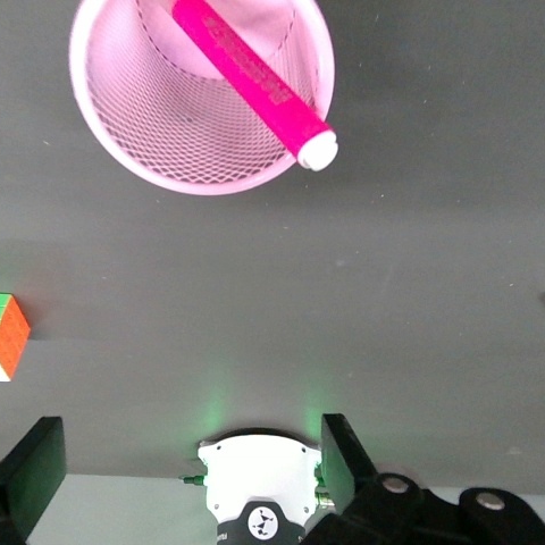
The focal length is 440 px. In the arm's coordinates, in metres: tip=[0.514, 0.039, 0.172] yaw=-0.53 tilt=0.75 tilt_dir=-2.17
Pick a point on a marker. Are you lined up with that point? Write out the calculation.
Marker: pixel (249, 82)
Where the gripper would land if it went straight down: (221, 164)
Offset right in the image ~ 0.017 m
Offset up in the image ~ 0.094 m
Image right, in the arm's axes = (cos(yaw), sin(yaw)) = (cos(-0.53), sin(-0.53)) = (0.863, -0.506)
Image up, in the arm's axes = (-sin(yaw), cos(yaw)) = (0.506, 0.863)
Move = offset right * image right + offset up * image up = 0.017 * (0.863, -0.506) + 0.094 * (0.506, 0.863) = (0.062, 0.073) m
New position = tip + move = (0.514, 0.039) + (0.062, 0.073) = (0.576, 0.112) m
Distance to move = sqrt(0.062**2 + 0.073**2) = 0.096 m
Lined up (within 0.02 m)? 0.096 >= 0.02, so no
